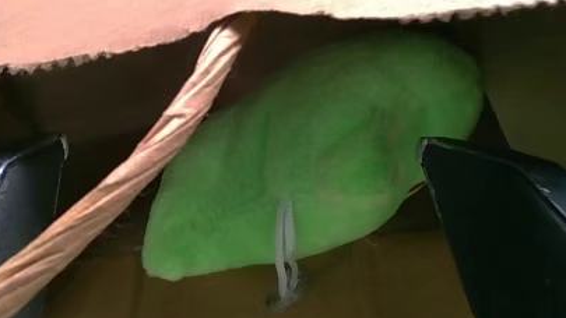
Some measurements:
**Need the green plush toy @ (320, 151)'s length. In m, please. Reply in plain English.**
The actual length of the green plush toy @ (320, 151) is close to 0.088 m.

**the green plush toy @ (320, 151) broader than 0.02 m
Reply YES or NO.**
YES

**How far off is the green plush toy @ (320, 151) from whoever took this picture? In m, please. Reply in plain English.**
The green plush toy @ (320, 151) has a depth from the camera of 0.132 m.

